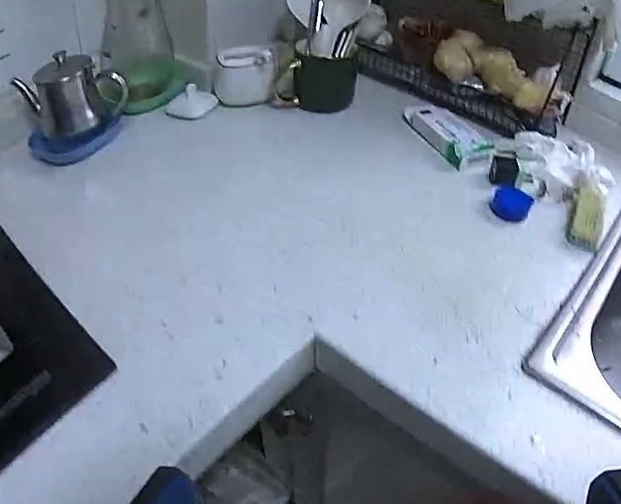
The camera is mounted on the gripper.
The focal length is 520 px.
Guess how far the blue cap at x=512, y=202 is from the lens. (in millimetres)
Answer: 535 mm.
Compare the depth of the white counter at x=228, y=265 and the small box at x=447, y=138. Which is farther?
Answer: The small box.
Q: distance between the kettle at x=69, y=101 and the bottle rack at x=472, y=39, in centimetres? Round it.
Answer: 54 cm.
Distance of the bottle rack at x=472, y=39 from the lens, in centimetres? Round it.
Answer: 67 cm.
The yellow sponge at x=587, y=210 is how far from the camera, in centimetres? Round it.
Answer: 52 cm.
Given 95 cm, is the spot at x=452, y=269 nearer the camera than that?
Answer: Yes.
